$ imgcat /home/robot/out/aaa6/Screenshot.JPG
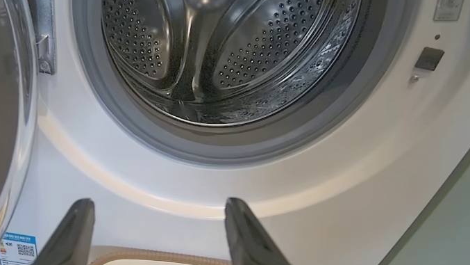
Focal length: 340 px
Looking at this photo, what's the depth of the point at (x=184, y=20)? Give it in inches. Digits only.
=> 13.8
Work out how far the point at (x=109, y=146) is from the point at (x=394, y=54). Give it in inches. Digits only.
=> 12.7
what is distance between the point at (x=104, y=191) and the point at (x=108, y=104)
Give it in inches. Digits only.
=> 4.7
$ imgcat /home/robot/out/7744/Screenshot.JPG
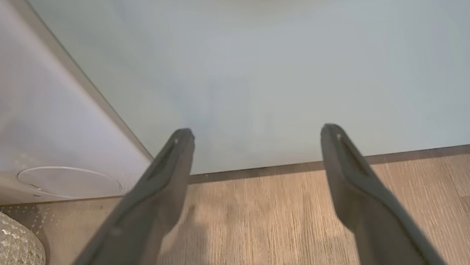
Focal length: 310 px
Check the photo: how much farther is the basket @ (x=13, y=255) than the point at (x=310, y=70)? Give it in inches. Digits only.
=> 7.0
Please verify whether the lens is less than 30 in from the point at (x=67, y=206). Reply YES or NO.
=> YES.
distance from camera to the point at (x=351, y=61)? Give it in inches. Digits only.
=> 8.4
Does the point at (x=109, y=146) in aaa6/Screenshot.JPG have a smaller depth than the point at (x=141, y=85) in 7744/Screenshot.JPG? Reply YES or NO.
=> NO.
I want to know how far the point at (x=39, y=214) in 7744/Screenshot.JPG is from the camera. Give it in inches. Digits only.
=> 18.0
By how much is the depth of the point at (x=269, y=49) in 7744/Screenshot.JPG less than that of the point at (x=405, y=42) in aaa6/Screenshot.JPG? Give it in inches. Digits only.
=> 7.4
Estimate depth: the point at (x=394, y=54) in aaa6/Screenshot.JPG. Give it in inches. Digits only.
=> 15.2
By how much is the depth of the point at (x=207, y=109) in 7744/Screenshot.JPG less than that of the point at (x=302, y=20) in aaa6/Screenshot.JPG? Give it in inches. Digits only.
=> 4.7
